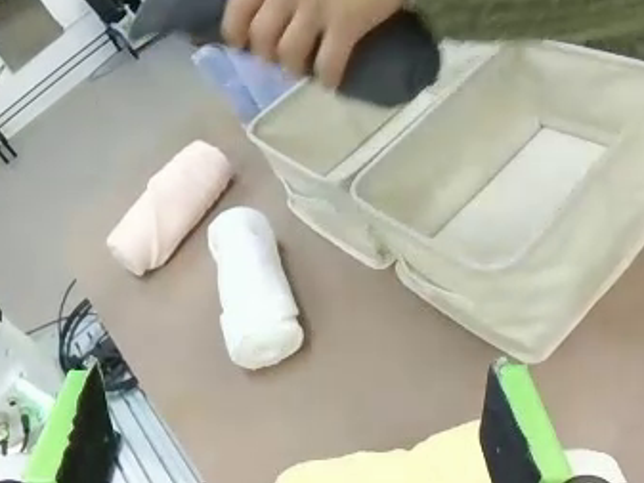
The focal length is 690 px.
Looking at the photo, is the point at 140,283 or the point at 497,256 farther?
the point at 140,283

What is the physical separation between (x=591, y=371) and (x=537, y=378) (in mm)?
51

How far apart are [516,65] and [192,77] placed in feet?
9.748

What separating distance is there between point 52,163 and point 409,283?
326.9 centimetres

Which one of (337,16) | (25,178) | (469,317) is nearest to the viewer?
(337,16)

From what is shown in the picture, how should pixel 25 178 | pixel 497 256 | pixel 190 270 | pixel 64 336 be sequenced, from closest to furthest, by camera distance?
pixel 497 256
pixel 190 270
pixel 64 336
pixel 25 178

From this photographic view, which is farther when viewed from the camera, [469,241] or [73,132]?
[73,132]

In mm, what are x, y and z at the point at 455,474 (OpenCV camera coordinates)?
(104, 181, 512)

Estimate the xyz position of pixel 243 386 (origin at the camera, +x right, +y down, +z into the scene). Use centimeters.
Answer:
(-8.6, 16.4, 76.6)

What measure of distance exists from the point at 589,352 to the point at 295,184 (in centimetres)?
38.6

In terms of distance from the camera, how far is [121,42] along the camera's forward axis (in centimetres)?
426.5

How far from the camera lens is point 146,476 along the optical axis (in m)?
0.923

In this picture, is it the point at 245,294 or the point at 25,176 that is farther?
the point at 25,176

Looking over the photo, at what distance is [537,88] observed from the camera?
2.541ft

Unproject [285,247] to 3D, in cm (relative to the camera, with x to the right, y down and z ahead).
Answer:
(-4.7, 0.8, 89.8)

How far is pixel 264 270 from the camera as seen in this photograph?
78.2cm

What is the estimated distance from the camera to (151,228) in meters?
0.962

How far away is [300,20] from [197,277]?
0.596 metres

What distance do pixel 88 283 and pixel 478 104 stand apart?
64.5 cm

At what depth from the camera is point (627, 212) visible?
0.613m

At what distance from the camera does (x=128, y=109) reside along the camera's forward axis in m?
3.585

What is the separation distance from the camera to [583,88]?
0.711 meters

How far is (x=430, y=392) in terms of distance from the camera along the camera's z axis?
660mm
